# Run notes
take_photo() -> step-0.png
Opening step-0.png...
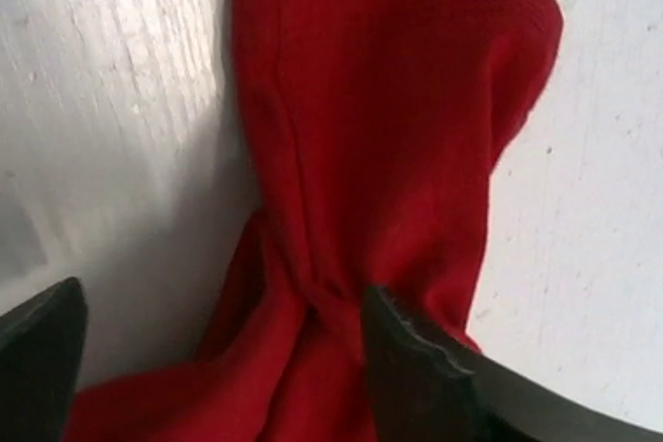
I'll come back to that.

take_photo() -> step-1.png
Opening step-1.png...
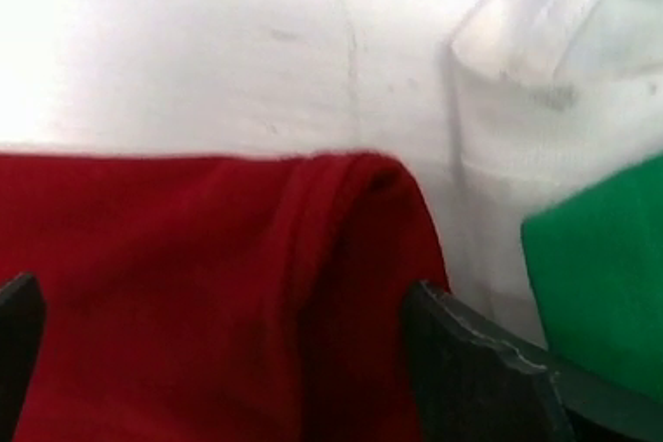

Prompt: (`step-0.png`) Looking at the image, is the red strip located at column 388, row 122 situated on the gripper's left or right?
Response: Right.

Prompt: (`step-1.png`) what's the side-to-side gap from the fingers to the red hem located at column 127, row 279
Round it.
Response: 2 cm left.

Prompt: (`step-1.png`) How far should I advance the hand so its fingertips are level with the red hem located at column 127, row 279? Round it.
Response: 1 cm.

